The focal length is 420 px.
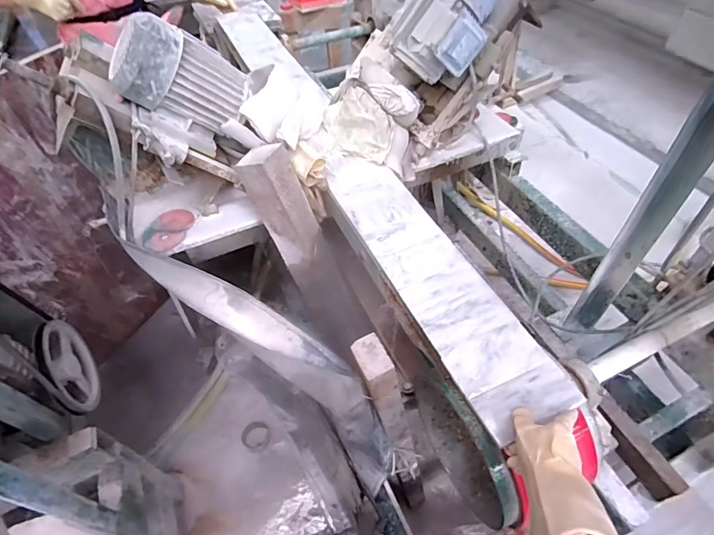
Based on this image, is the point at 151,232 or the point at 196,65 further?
the point at 151,232

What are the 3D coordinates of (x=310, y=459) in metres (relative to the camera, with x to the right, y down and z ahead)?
(-0.142, 0.593, 1.282)

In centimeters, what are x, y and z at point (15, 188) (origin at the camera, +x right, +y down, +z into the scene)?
(-82.5, -19.2, 102.3)

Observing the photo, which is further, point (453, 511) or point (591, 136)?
point (591, 136)

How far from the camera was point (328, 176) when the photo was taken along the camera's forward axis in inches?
36.53

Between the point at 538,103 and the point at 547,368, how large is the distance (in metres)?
2.370

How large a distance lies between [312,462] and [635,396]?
3.170ft

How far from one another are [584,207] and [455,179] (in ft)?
2.250

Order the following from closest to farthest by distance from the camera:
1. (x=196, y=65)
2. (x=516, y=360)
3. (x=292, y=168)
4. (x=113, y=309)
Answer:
1. (x=516, y=360)
2. (x=196, y=65)
3. (x=292, y=168)
4. (x=113, y=309)

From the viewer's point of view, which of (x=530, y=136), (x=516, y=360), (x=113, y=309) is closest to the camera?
(x=516, y=360)

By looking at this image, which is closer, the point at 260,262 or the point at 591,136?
the point at 260,262

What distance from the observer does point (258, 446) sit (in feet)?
4.196

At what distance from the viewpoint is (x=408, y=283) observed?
740 millimetres

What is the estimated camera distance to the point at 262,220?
0.922 meters

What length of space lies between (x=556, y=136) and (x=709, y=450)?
6.182 ft

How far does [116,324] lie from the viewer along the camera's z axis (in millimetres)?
1478

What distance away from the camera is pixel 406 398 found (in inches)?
36.66

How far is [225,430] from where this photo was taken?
1324 mm

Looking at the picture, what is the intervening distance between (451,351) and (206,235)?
0.611 meters

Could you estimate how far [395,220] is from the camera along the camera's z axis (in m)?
0.855

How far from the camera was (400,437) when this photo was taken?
0.833 metres

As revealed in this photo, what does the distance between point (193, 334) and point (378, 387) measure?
1.098 m

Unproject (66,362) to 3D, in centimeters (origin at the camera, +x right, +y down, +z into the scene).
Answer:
(-62.4, 20.5, 90.5)
